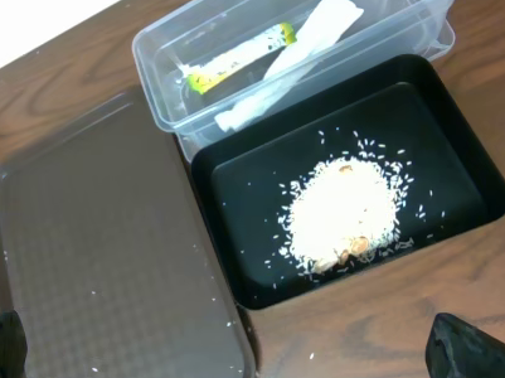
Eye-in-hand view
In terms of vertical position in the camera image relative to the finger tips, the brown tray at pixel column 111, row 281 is further up.
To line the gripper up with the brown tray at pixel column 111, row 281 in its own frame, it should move 13 cm to the left and 23 cm down.
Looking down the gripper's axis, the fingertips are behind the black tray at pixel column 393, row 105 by 37 cm.
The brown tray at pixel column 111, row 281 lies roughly 43 cm from the fingertips.
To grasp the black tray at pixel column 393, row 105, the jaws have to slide right.
